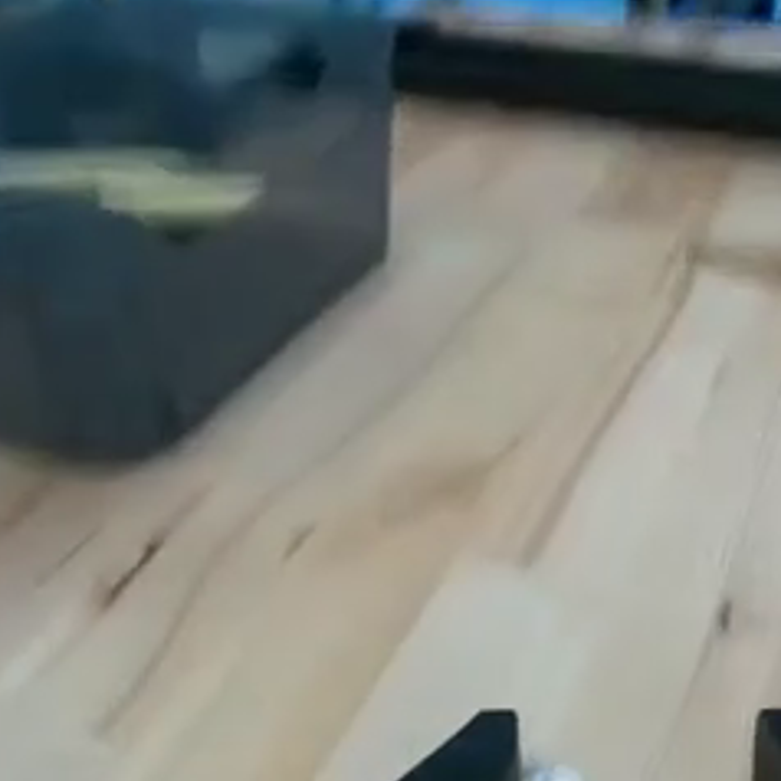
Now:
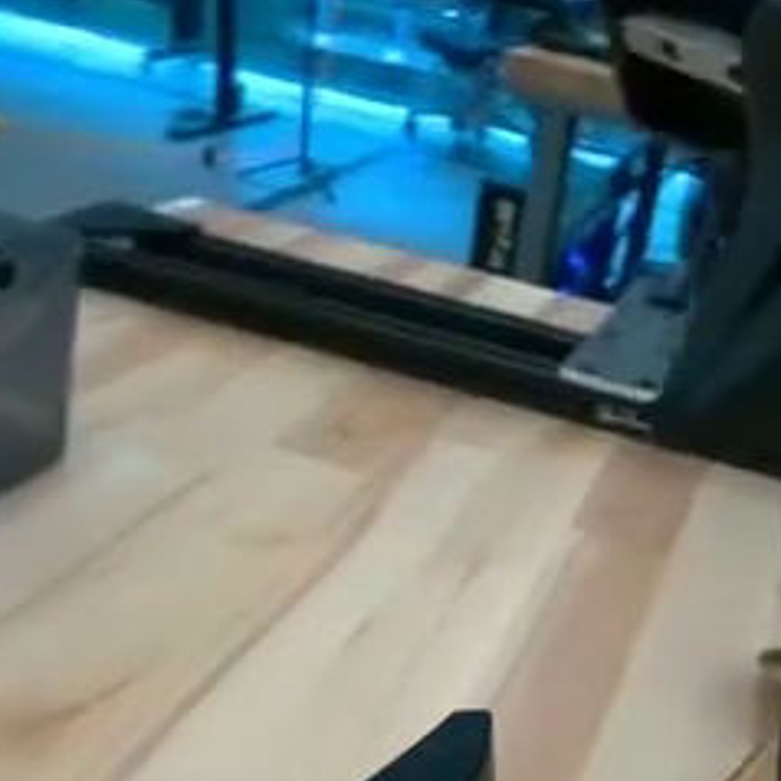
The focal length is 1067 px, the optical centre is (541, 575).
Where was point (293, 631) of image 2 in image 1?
[658, 381]
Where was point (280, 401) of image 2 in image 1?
[569, 173]
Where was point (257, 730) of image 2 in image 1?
[657, 468]
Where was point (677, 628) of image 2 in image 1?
out of view
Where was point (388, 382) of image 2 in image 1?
[663, 143]
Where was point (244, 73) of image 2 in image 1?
out of view
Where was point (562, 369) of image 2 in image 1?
out of view
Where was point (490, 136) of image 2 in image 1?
out of view
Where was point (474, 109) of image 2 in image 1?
out of view
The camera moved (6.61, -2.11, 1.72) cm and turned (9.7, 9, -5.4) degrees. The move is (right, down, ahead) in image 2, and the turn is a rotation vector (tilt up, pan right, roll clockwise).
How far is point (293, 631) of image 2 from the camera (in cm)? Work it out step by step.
In image 1: (658, 381)
Lens distortion: small
Corrected for the turn = (658, 381) rotated by (-9.7, -9, 5.4) degrees = (498, 568)
Disparity in x = 498 − 293 = 205 px
Pixels from centre = 498 − 541 = -43 px
Depth = (focal length × move right − pixels from centre × move ahead) ÷ disparity = (1067 × 6.61 − (-43) × 1.72) ÷ 205 = (7052.87 − (-73.96)) ÷ 205 = 7126.83 ÷ 205 = 34.8 cm
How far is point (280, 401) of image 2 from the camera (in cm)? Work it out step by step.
In image 1: (569, 173)
Lens distortion: small
Corrected for the turn = (569, 173) rotated by (-9.7, -9, 5.4) degrees = (431, 364)
Disparity in x = 431 − 280 = 151 px
Pixels from centre = 431 − 541 = -110 px
Depth = (focal length × move right − pixels from centre × move ahead) ÷ disparity = (1067 × 6.61 − (-110) × 1.72) ÷ 151 = (7052.87 − (-189.2)) ÷ 151 = 7242.07 ÷ 151 = 48.0 cm
